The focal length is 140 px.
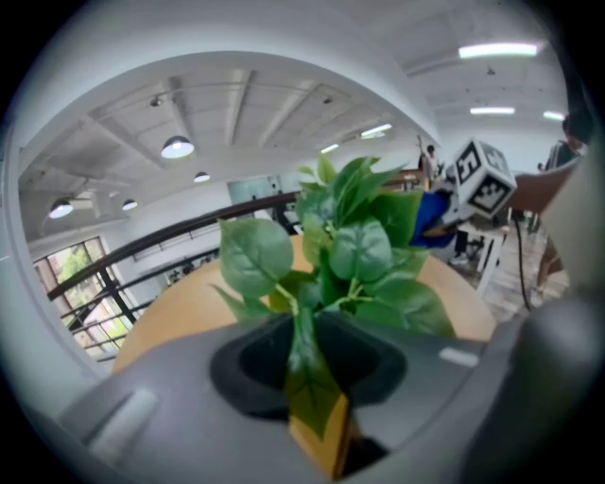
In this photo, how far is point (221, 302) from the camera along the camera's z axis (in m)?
0.25

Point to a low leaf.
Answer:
(305, 374)

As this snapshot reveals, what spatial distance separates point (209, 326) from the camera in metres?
0.19
